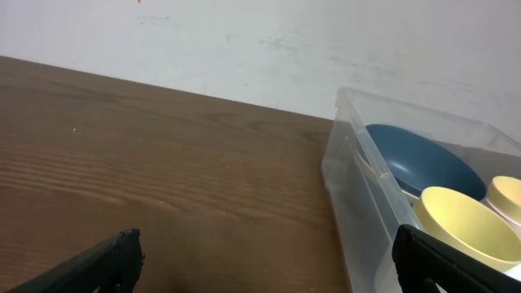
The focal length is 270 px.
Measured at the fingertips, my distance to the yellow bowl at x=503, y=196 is 33 cm.
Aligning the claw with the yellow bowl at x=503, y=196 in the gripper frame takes 27 cm right and 11 cm down.
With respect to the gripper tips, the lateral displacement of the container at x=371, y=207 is 10 cm right.
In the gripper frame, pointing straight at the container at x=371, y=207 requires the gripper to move down.
